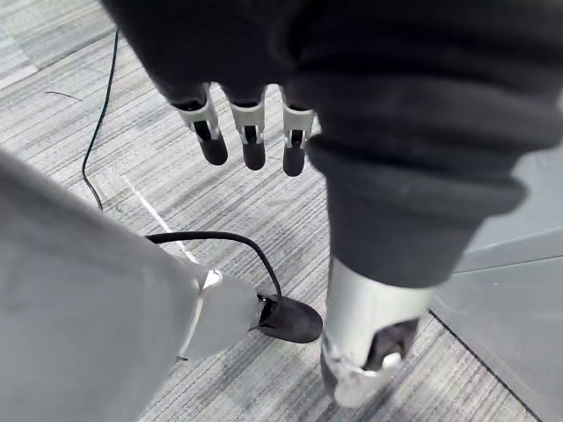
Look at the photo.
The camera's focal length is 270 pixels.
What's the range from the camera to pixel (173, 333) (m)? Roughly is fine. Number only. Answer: 0.14
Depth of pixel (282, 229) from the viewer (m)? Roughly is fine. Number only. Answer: 0.51
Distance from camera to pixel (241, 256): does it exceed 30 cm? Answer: Yes.
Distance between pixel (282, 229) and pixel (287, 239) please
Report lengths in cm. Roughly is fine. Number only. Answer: 2
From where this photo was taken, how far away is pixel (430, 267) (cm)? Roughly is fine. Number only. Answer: 7
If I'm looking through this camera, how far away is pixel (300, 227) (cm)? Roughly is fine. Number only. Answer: 52
